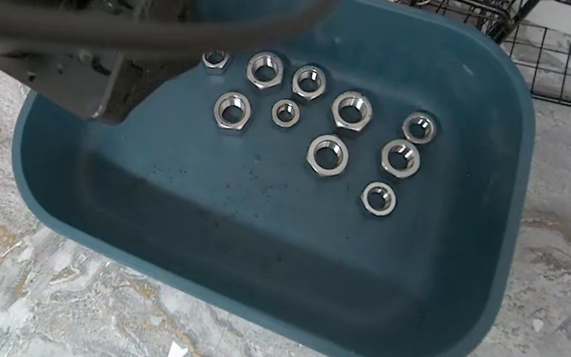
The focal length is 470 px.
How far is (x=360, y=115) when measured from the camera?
1.004 feet

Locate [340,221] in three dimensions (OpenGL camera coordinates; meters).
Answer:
(0.030, -0.023, -0.293)

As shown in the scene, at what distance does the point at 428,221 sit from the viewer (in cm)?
29.4

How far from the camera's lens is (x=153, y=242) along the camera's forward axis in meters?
0.282

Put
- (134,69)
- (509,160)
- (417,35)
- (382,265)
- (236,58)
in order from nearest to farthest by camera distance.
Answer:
1. (134,69)
2. (509,160)
3. (417,35)
4. (382,265)
5. (236,58)

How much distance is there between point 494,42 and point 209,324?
8.44 inches

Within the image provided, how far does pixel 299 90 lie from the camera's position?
30.2 centimetres

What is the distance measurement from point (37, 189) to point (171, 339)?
0.111 m

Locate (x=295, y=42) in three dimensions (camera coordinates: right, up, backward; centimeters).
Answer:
(0.4, 8.3, -30.3)

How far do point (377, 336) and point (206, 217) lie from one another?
4.43 inches

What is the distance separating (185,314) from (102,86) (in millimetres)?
175

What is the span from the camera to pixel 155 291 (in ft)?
0.923

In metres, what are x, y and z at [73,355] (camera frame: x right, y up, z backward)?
(-0.127, -0.098, -0.272)

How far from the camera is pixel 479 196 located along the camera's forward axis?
26.7 centimetres

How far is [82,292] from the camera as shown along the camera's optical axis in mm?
279

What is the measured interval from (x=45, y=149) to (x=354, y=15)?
0.190 m

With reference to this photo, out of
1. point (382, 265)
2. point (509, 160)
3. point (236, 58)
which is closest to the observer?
point (509, 160)

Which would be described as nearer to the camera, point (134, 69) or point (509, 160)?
point (134, 69)

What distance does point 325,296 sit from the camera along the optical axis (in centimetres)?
28.2

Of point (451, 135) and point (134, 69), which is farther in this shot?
point (451, 135)

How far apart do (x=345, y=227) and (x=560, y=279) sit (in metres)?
0.117

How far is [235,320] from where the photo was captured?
0.281m

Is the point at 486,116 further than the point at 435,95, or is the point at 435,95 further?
the point at 435,95
